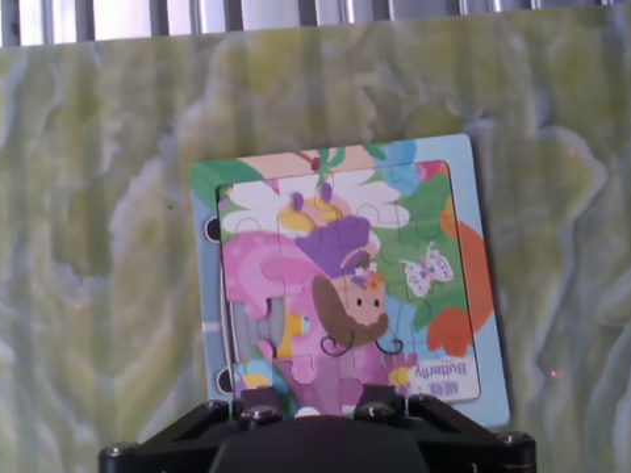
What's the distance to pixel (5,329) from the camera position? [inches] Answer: 12.0 inches
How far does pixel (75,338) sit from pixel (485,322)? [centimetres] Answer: 20.7 centimetres
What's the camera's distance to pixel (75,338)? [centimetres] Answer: 30.5 centimetres
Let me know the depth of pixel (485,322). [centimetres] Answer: 29.6 centimetres
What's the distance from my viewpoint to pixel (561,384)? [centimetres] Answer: 29.8 centimetres
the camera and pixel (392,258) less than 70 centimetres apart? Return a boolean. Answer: True
